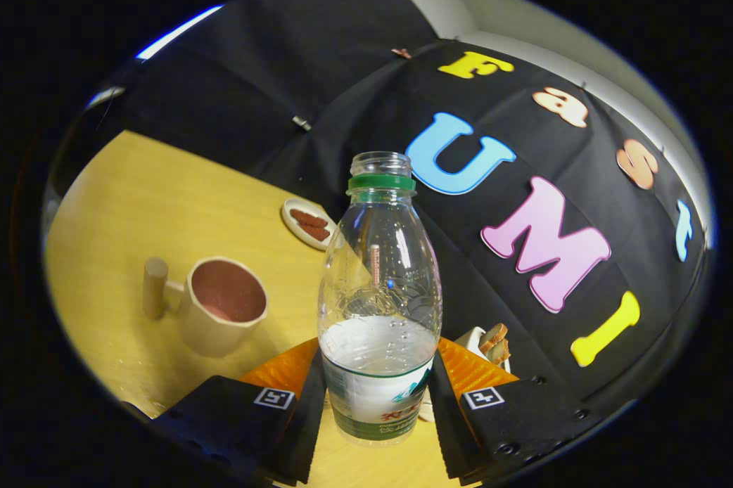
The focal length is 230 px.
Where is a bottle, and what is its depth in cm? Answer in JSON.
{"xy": [378, 293], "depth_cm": 9.3}
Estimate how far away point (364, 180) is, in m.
0.10
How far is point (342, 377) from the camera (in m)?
0.09
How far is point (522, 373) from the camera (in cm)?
46.3
